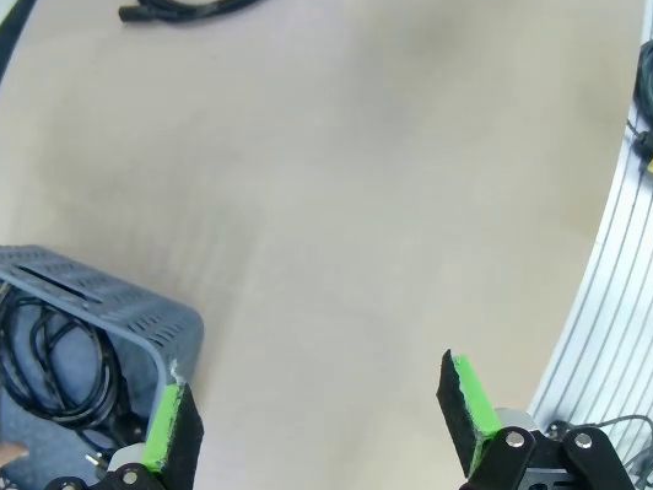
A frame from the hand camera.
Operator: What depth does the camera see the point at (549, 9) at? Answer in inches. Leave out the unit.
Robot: 14
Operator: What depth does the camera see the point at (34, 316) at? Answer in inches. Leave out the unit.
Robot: 14
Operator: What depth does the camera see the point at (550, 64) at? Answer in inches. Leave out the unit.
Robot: 14
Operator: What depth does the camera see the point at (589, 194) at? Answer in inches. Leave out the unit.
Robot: 14
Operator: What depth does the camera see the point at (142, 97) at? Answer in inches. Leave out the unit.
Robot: 14
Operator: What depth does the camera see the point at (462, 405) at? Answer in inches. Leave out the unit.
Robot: 5
